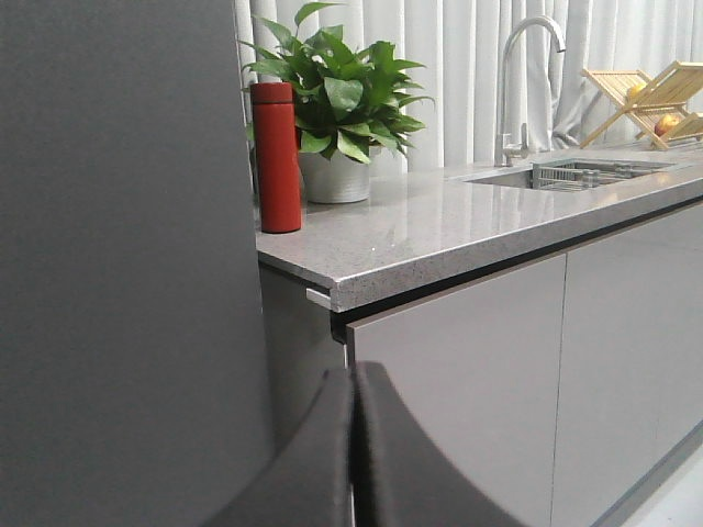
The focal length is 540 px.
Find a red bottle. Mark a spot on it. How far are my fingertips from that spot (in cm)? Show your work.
Where the fingertips would meet: pixel (359, 398), depth: about 11.7 cm
Red bottle: pixel (275, 157), depth: about 88.4 cm
Forward = object depth - fingertip depth = 88.4 - 11.7 = 76.7 cm
Right of the fingertips: about -13.4 cm
Down from the fingertips: about -18.7 cm
Total distance = sqrt(forward^2 + right^2 + down^2) = sqrt(76.7^2 + (-13.4)^2 + (-18.7)^2) = 80.1 cm
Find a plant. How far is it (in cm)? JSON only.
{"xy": [339, 94], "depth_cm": 103.0}
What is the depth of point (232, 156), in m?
0.57
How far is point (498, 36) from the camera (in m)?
1.66
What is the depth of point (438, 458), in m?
0.08
